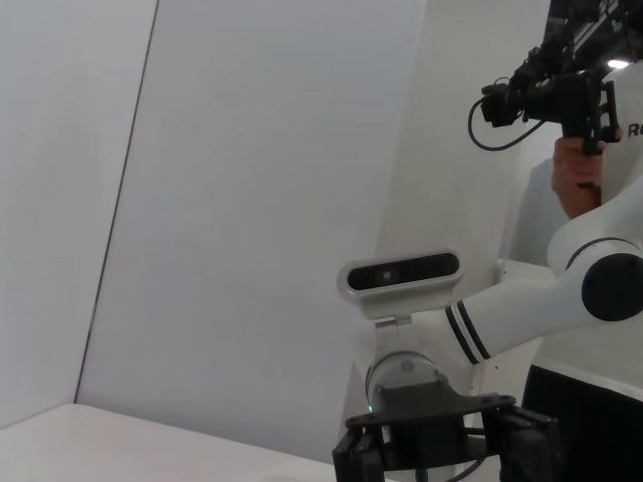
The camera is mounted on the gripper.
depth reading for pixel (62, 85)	71.8 centimetres.
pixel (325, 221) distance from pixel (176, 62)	32.3 centimetres.
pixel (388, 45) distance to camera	92.2 centimetres.
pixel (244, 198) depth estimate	89.8 centimetres.
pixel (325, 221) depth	90.1 centimetres.
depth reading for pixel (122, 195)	88.9 centimetres.
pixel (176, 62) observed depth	91.3 centimetres.
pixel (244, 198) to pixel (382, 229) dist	21.3 centimetres.
